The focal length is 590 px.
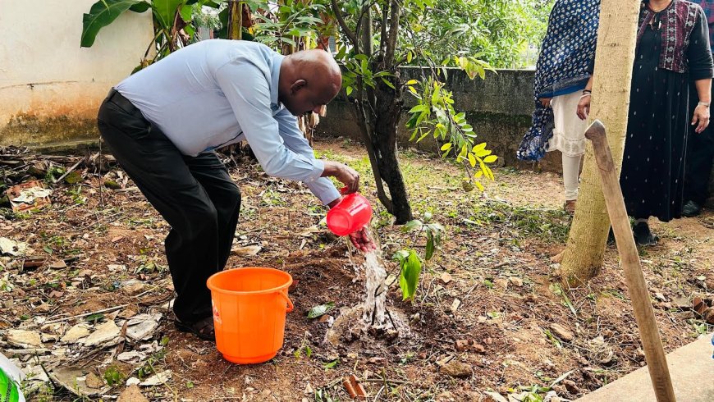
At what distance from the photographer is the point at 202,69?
88.0 inches

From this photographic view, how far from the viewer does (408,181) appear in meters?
5.45

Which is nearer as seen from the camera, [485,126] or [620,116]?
[620,116]

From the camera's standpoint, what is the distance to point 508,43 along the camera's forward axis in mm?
7023

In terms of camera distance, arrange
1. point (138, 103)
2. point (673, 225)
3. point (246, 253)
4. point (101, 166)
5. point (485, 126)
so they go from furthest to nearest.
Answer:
point (485, 126) > point (101, 166) > point (673, 225) > point (246, 253) > point (138, 103)

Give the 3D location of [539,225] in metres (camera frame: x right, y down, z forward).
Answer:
(1.28, 0.17, 4.12)

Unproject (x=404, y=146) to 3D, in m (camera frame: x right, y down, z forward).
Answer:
(0.57, -0.66, 7.16)

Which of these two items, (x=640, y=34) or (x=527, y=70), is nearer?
(x=640, y=34)

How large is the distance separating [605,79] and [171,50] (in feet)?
11.8

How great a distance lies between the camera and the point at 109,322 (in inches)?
108

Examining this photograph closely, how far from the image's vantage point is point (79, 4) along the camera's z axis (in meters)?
5.00

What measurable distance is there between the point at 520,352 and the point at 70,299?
7.27 ft

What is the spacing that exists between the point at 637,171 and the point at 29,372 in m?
3.52

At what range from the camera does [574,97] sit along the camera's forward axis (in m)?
3.92

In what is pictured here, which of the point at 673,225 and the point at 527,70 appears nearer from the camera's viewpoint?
the point at 673,225

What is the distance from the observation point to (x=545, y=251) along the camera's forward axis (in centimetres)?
361

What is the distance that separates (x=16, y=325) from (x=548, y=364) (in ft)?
7.78

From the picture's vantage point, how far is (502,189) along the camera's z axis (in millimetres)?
5254

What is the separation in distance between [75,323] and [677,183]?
142 inches

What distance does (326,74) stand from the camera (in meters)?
2.22

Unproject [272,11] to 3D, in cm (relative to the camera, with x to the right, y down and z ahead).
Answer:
(-51, -114, 357)

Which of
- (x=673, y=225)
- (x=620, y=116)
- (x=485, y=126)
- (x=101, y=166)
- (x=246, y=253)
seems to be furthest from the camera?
(x=485, y=126)

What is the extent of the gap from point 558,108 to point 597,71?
3.91 feet
